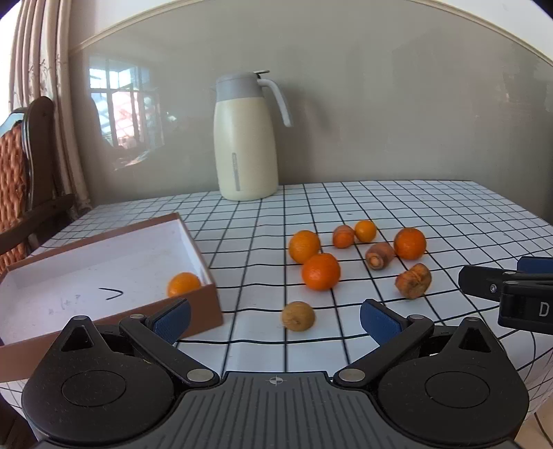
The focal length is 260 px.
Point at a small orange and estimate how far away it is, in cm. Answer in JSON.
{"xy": [321, 270], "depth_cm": 24.8}
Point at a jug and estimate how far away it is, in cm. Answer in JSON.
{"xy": [242, 128], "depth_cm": 48.1}
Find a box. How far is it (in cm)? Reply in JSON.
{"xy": [83, 276], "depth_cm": 30.0}
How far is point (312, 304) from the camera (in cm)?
24.3
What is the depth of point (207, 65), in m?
0.537
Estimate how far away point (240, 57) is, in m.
0.528
